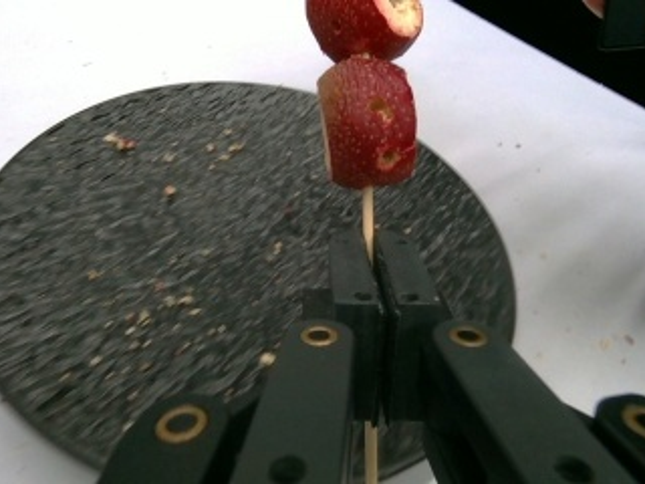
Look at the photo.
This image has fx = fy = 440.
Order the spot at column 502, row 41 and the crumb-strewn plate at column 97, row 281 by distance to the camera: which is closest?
The crumb-strewn plate at column 97, row 281

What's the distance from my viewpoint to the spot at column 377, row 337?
81 millimetres

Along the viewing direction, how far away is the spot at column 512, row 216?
250 millimetres

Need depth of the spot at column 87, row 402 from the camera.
121 millimetres

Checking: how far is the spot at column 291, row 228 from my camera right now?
197 millimetres

